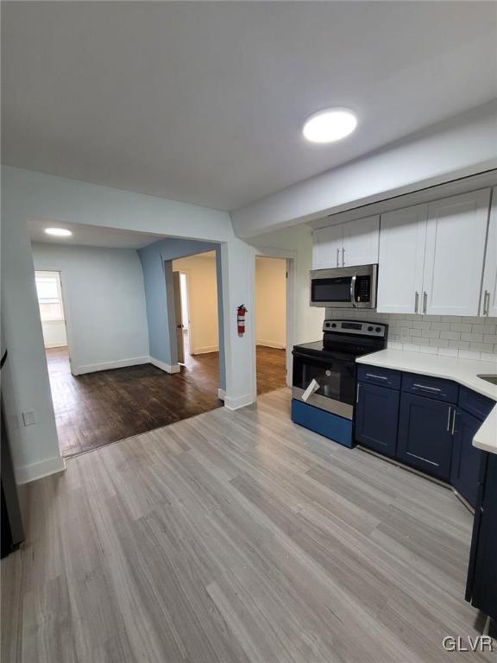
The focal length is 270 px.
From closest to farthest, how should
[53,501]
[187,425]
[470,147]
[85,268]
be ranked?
[470,147] < [53,501] < [187,425] < [85,268]

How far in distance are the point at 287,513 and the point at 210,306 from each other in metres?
5.36

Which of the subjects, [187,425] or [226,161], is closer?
[226,161]

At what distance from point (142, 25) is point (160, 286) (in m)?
4.34

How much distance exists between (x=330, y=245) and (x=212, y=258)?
13.7 ft

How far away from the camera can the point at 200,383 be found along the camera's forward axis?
15.1ft

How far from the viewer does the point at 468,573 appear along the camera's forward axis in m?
1.26

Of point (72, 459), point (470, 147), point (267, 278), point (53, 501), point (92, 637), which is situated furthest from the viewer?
point (267, 278)

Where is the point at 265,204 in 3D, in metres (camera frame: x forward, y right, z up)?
(2.83, 0.18, 1.34)

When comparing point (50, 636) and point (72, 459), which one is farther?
point (72, 459)

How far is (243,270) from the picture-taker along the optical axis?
349cm

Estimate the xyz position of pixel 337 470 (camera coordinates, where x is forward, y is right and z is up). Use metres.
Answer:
(2.30, 0.76, -1.18)

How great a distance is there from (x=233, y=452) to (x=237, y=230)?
2.48 m

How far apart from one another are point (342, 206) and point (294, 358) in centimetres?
157

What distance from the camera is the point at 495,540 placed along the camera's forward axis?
45.1 inches

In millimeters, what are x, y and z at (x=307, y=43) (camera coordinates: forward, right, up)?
(1084, 238, 1158)

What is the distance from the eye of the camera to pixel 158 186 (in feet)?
8.16

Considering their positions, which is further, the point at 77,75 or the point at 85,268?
the point at 85,268

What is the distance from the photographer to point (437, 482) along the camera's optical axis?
2131 mm

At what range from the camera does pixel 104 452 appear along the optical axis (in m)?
2.62

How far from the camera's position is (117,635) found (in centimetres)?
121

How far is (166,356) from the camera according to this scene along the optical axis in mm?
5324

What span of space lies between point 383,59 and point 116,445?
3434mm
